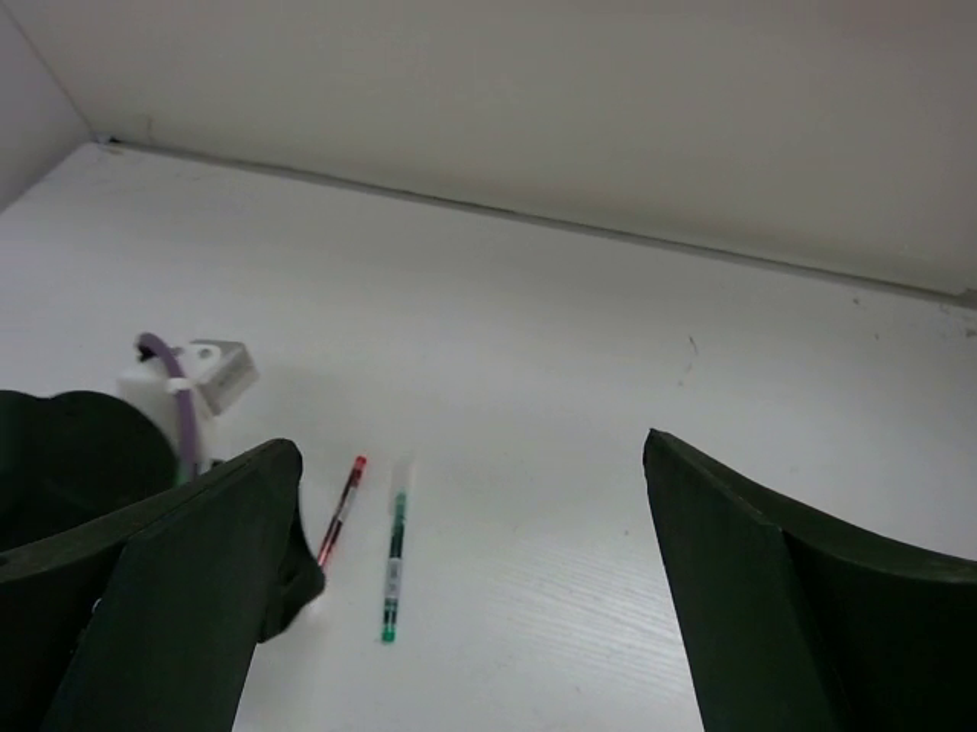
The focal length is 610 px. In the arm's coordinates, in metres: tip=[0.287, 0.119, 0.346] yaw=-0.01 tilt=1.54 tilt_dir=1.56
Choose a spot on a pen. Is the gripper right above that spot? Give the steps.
Pen: at (344, 507)
Spot straight below the gripper: (508, 696)
Offset right in the picture ≈ -0.130 m
Offset up in the picture ≈ 0.139 m
Picture right, in the arm's axes = (cos(yaw), sin(yaw)) = (cos(-0.01), sin(-0.01)) = (1.000, -0.010)
Picture up, in the arm's axes = (-sin(yaw), cos(yaw)) = (0.010, 1.000)
Move = offset right × picture right + offset up × picture up = -0.130 × (1.000, -0.010) + 0.139 × (0.010, 1.000) = (-0.129, 0.140) m
New position = tip + move = (0.287, 0.119) + (-0.129, 0.140) = (0.158, 0.259) m
Distance to move = √((-0.129)² + 0.140²) = 0.190 m
Lined up (within 0.02 m)? 0.190 ≥ 0.02, so no
